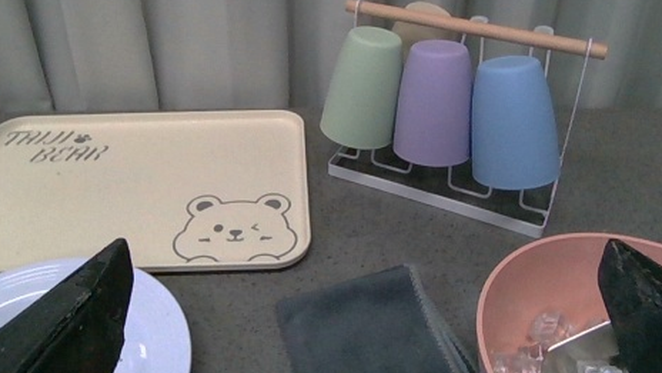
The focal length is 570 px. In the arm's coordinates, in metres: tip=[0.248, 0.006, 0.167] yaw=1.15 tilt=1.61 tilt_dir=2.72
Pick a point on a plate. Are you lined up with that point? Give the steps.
Plate: at (153, 369)
Spot straight below the gripper: below the picture
Gap right in the picture ~ -0.121 m
Gap up in the picture ~ 0.188 m
Picture right, in the arm's axes = (cos(yaw), sin(yaw)) = (cos(1.15), sin(1.15)) = (0.408, 0.913)
Picture up, in the arm's axes = (-sin(yaw), cos(yaw)) = (-0.913, 0.408)
Move = gap right * picture right + gap up * picture up = -0.121 * (0.408, 0.913) + 0.188 * (-0.913, 0.408) = (-0.221, -0.034) m
New position = tip + move = (0.248, 0.006) + (-0.221, -0.034) = (0.027, -0.028) m
Distance to move = sqrt((-0.221)**2 + (-0.034)**2) = 0.224 m
Lined up (within 0.02 m)? 0.224 >= 0.02, so no
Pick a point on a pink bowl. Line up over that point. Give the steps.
Pink bowl: at (550, 275)
Spot straight below the gripper: below the picture
Gap right in the picture ~ 0.158 m
Gap up in the picture ~ 0.229 m
Picture right, in the arm's axes = (cos(yaw), sin(yaw)) = (cos(1.15), sin(1.15)) = (0.408, 0.913)
Picture up, in the arm's axes = (-sin(yaw), cos(yaw)) = (-0.913, 0.408)
Move = gap right * picture right + gap up * picture up = 0.158 * (0.408, 0.913) + 0.229 * (-0.913, 0.408) = (-0.145, 0.238) m
New position = tip + move = (0.248, 0.006) + (-0.145, 0.238) = (0.103, 0.244) m
Distance to move = sqrt((-0.145)**2 + 0.238**2) = 0.279 m
Lined up already (within 0.02 m)? 0.279 >= 0.02, so no
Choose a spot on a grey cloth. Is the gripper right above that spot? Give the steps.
Grey cloth: at (381, 365)
Spot straight below the gripper: below the picture
Gap right in the picture ~ 0.038 m
Gap up in the picture ~ 0.206 m
Picture right, in the arm's axes = (cos(yaw), sin(yaw)) = (cos(1.15), sin(1.15)) = (0.408, 0.913)
Picture up, in the arm's axes = (-sin(yaw), cos(yaw)) = (-0.913, 0.408)
Move = gap right * picture right + gap up * picture up = 0.038 * (0.408, 0.913) + 0.206 * (-0.913, 0.408) = (-0.173, 0.119) m
New position = tip + move = (0.248, 0.006) + (-0.173, 0.119) = (0.075, 0.125) m
Distance to move = sqrt((-0.173)**2 + 0.119**2) = 0.210 m
Lined up (within 0.02 m)? 0.210 >= 0.02, so no
